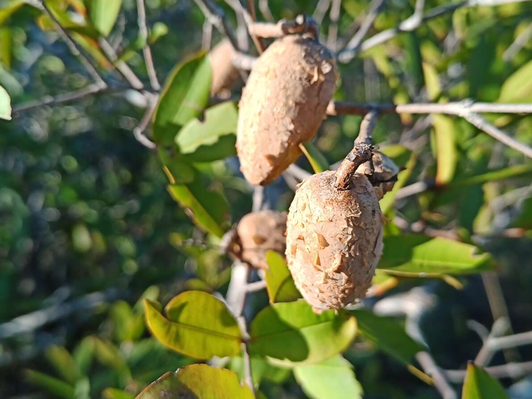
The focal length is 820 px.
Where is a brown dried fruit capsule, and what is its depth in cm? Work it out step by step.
Position in the image: (282, 105)
Endpoints: (251, 182), (311, 39)
Span in the image = sqrt((311 - 251)^2 + (182 - 39)^2) = 155 px
Real span ≈ 4.2 cm
Depth = focal length * real span / span in the image = 820 * 4.2 / 155 = 22.2 cm
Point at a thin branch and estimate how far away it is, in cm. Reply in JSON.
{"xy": [60, 27], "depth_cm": 26.1}
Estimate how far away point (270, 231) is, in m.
0.257
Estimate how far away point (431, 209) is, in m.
0.316
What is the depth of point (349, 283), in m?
0.206
